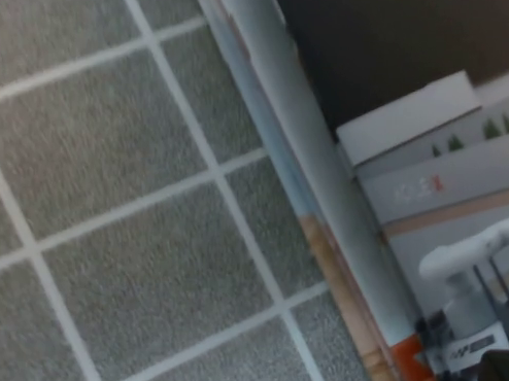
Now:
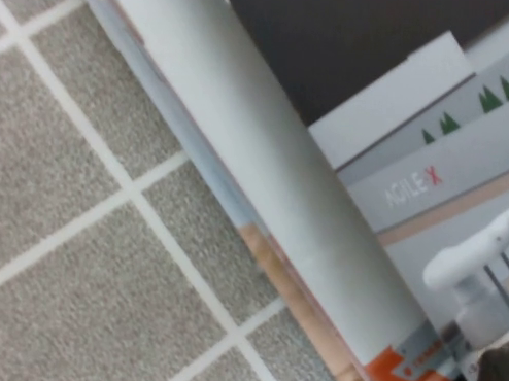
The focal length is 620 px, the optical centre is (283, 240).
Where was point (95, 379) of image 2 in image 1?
[159, 319]
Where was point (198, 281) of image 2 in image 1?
[257, 255]
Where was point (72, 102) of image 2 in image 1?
[182, 96]
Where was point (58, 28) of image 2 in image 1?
[182, 39]
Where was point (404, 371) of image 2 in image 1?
[421, 356]
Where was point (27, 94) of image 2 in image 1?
[148, 85]
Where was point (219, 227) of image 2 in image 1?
[282, 214]
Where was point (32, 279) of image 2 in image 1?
[124, 228]
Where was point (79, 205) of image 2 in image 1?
[173, 176]
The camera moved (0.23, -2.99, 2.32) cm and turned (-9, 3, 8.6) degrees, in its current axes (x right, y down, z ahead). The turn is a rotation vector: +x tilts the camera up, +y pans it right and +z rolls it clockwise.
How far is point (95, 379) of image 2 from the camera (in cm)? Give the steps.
Same point in image 1: (159, 319)
Lens distortion: small
Without the rotation = (159, 319) rotated by (9, -3, -8.6) degrees = (132, 242)
Shift in y = 242 - 379 = -137 px
Pixels from centre = 242 - 240 = 2 px
Depth = (focal length × move down - pixels from centre × move ahead) / shift = (620 × (-2.99) - 2 × 2.32) / (-137) = (-1853.8 - 4.64) / (-137) = -1858.44 / (-137) = 13.6 cm
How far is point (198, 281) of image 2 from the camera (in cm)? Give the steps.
Same point in image 1: (257, 255)
Lens distortion: small
Without the rotation = (257, 255) rotated by (9, -3, -8.6) degrees = (219, 164)
Shift in y = 164 - 281 = -117 px
Pixels from centre = 164 - 240 = -76 px
Depth = (focal length × move down - pixels from centre × move ahead) / shift = (620 × (-2.99) - (-76) × 2.32) / (-117) = (-1853.8 - (-176.32)) / (-117) = -1677.48 / (-117) = 14.3 cm
